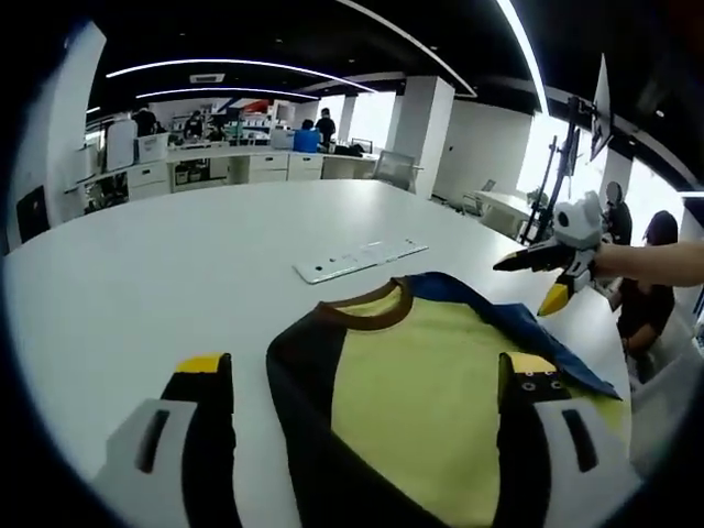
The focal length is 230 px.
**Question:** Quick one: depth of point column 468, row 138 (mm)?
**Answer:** 4069 millimetres

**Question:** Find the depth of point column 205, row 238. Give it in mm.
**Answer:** 358 millimetres

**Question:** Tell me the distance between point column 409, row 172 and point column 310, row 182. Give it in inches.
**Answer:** 85.6 inches

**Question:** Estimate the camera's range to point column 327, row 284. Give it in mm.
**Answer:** 319 millimetres

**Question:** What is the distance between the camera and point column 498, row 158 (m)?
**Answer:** 3.781 metres

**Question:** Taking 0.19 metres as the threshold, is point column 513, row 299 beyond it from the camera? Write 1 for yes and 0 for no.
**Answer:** 1

